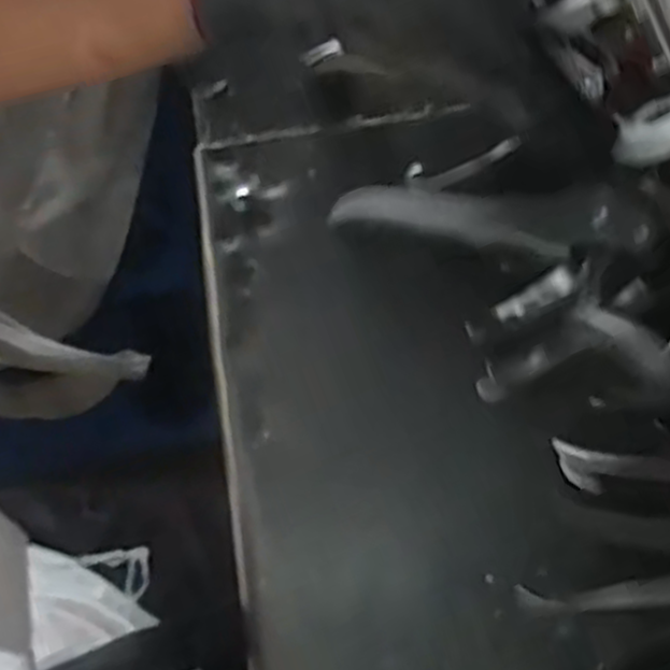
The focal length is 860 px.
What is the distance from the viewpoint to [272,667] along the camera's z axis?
0.352 meters

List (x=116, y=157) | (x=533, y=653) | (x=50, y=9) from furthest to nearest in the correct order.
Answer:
1. (x=116, y=157)
2. (x=533, y=653)
3. (x=50, y=9)

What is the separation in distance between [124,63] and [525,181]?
142 mm

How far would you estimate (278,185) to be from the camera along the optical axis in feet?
1.201

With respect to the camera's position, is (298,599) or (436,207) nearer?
(436,207)

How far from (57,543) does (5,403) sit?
0.637 metres

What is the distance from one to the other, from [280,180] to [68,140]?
0.625m

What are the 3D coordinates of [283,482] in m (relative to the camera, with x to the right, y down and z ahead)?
(-0.020, 0.059, 0.357)

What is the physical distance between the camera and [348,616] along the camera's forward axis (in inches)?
13.60

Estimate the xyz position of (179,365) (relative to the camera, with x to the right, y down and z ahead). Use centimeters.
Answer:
(-18.1, 3.4, 106.0)

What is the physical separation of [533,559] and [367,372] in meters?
0.097

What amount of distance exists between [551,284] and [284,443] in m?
0.124

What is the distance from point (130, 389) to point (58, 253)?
19.4cm

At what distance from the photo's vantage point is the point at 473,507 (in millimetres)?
332

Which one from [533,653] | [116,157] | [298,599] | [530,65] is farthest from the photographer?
[116,157]

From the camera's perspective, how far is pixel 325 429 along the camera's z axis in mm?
354

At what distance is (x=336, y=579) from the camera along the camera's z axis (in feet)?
1.144

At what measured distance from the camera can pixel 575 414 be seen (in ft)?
1.053

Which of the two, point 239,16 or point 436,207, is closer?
point 239,16

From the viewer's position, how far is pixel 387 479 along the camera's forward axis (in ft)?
1.136

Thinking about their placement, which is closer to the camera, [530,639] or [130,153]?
[530,639]

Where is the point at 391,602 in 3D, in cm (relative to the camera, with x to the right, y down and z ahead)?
(2.3, 10.3, 34.1)

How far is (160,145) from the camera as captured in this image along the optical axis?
3.536 feet
